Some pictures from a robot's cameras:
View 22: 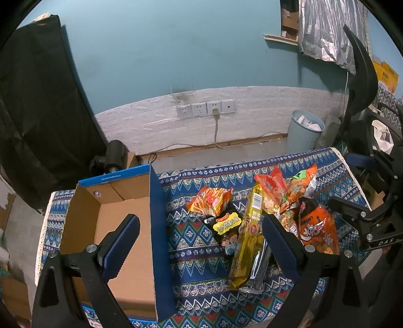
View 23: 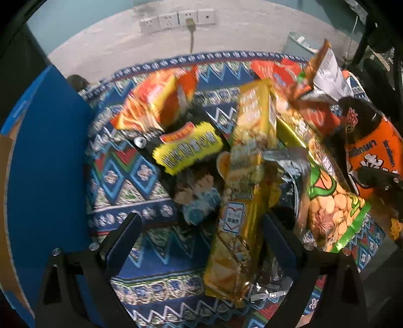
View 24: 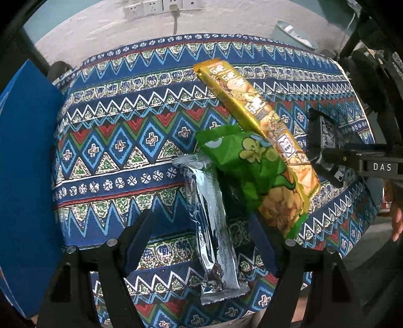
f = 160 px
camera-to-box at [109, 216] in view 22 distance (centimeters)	37.0
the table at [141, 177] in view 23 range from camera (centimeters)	15.0
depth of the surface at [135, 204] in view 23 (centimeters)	14.0
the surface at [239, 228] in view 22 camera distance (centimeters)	29.5
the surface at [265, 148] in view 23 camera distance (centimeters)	11.3
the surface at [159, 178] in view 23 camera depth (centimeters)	15.0
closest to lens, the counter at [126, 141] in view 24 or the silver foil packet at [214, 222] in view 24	silver foil packet
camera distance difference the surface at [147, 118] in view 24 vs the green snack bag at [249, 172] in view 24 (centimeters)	4.5
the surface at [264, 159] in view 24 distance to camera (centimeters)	11.3
